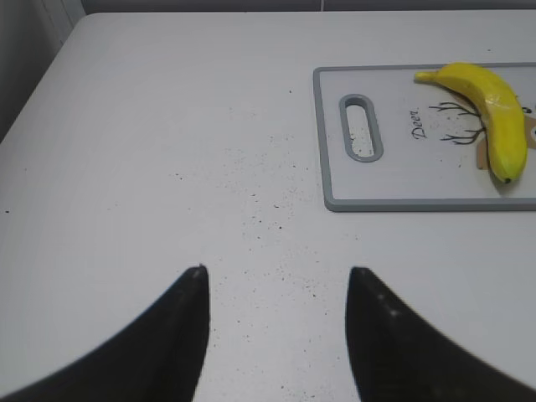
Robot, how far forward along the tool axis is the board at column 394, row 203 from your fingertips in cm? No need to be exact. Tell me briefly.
27 cm along the approach axis.
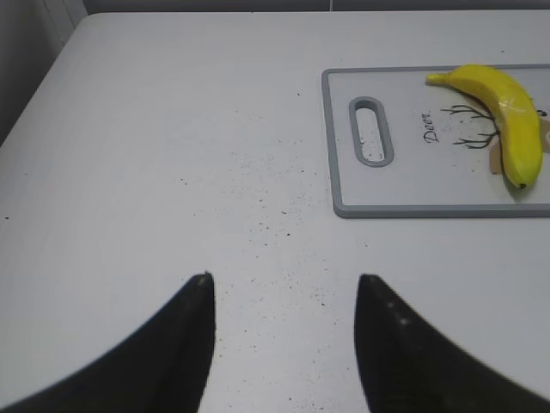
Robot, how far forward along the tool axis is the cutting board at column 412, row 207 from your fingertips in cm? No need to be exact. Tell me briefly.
27 cm along the approach axis.
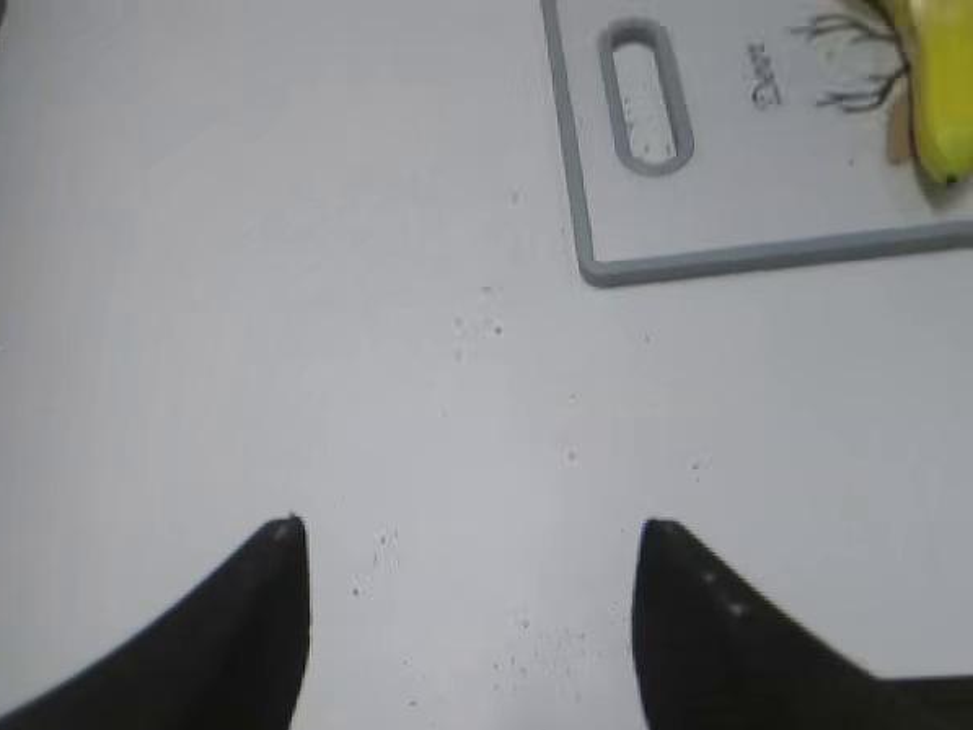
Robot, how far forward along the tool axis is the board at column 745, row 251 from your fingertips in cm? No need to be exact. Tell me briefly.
29 cm along the approach axis.
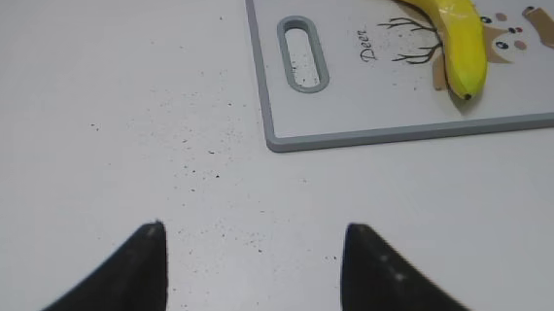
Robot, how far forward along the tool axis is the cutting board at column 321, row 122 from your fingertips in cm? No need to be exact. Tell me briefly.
30 cm along the approach axis.
